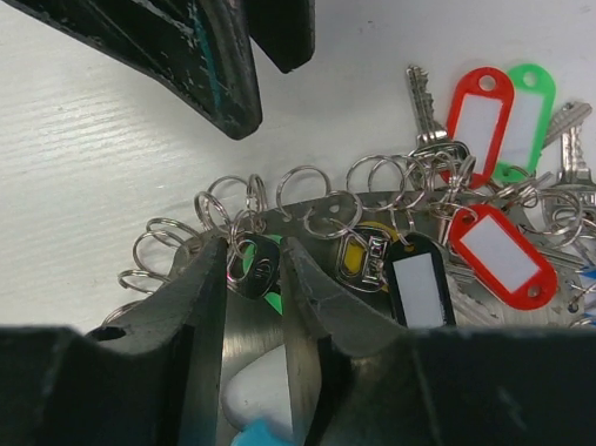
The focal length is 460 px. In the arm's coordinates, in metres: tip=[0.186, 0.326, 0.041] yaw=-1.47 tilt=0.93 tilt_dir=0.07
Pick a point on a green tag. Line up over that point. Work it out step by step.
Green tag: pixel (524, 133)
Where the gripper would land: (252, 241)
Error right in the image ≈ 0.109 m
Error up in the image ≈ 0.042 m
Image right, in the arm's axes = (cos(yaw), sin(yaw)) = (cos(-1.47), sin(-1.47)) = (0.101, -0.995)
Image up, in the arm's axes = (-sin(yaw), cos(yaw)) = (0.995, 0.101)
Move = error right × image right + error up × image up = 0.109 × (0.101, -0.995) + 0.042 × (0.995, 0.101) = (0.053, -0.104) m
New position = tip + move = (0.186, 0.326) + (0.053, -0.104) = (0.239, 0.222) m
Distance to move = √(0.053² + (-0.104)²) = 0.117 m
Lined up to begin with (within 0.02 m)? 0.117 ≥ 0.02, so no
